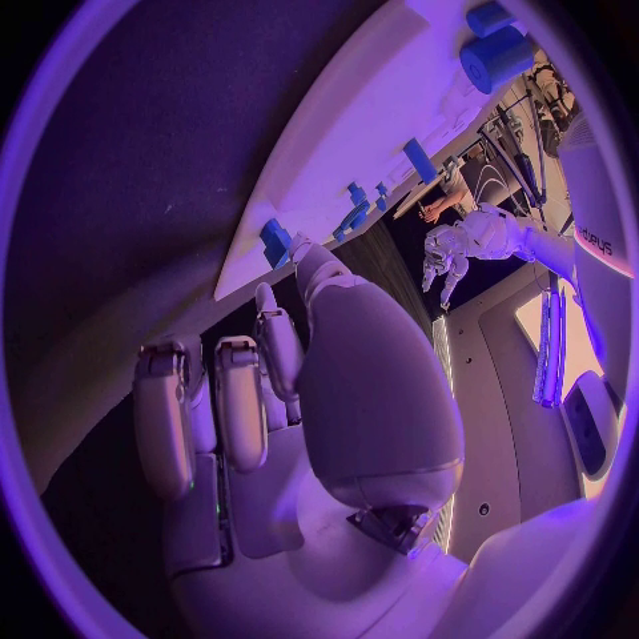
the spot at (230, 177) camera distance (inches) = 2.7
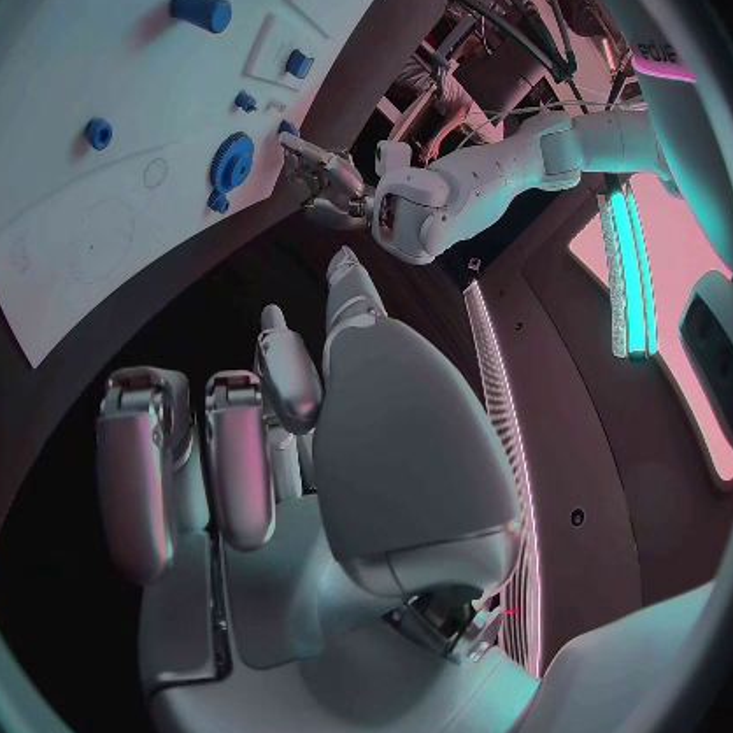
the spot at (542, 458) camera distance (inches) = 48.5
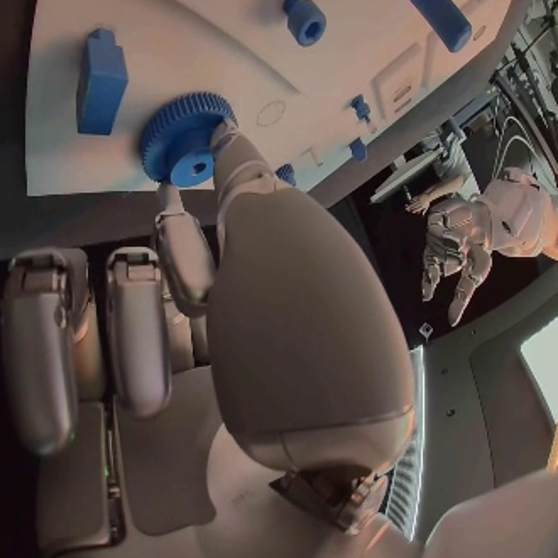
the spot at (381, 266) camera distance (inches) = 93.8
